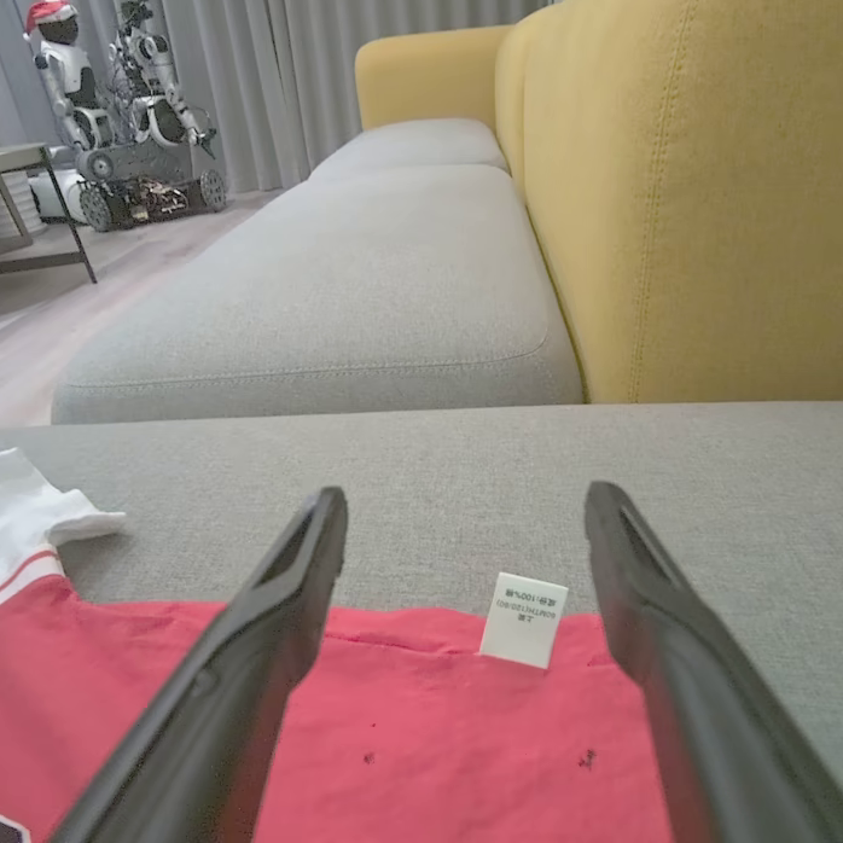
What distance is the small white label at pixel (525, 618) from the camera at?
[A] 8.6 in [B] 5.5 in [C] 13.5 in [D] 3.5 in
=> [A] 8.6 in
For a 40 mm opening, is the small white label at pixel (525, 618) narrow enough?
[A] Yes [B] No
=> [A] Yes
